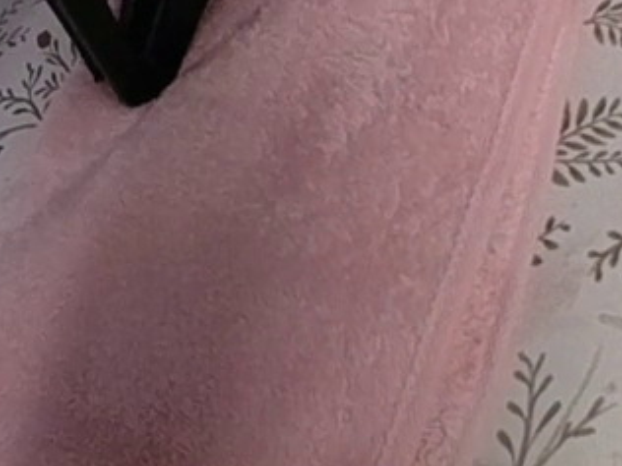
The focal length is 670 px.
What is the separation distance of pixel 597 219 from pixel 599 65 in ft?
0.141

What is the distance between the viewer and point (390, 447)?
0.440 feet

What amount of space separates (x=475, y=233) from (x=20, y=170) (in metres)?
0.142

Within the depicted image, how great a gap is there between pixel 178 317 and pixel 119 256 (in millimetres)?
26

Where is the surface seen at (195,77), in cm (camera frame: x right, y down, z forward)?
(-3.2, -4.4, 18.3)

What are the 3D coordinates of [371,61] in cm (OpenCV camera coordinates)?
(1.6, -4.4, 17.0)

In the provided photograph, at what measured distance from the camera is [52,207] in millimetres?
185

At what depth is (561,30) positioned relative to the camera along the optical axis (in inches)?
6.39

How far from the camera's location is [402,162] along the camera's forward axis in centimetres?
15.7

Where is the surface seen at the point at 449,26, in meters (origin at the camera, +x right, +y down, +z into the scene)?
(0.037, -0.054, 0.169)

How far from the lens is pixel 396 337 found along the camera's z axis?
142mm

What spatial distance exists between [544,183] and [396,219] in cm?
3.6

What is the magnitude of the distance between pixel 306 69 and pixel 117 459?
4.34 inches

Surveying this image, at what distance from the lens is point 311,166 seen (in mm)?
164

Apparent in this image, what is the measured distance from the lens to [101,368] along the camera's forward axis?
0.160 m

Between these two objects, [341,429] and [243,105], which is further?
[243,105]

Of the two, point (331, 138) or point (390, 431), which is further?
point (331, 138)

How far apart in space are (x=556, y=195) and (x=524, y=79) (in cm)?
3.1

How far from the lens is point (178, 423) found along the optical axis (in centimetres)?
14.9

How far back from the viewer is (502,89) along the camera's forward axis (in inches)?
6.25
